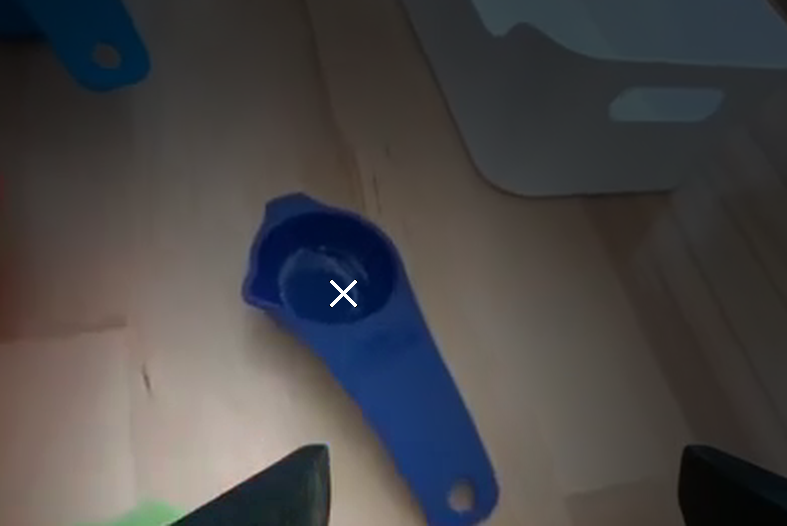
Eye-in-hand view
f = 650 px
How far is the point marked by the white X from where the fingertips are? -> 15.4 centimetres.
